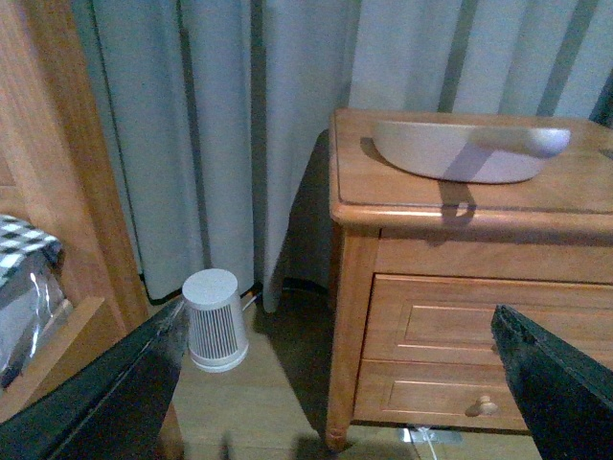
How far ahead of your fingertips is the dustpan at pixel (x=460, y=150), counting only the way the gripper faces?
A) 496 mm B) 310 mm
B)
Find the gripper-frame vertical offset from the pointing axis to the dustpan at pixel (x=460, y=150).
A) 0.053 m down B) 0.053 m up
A)
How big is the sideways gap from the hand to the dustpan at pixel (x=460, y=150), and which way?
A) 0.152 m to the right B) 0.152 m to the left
A)
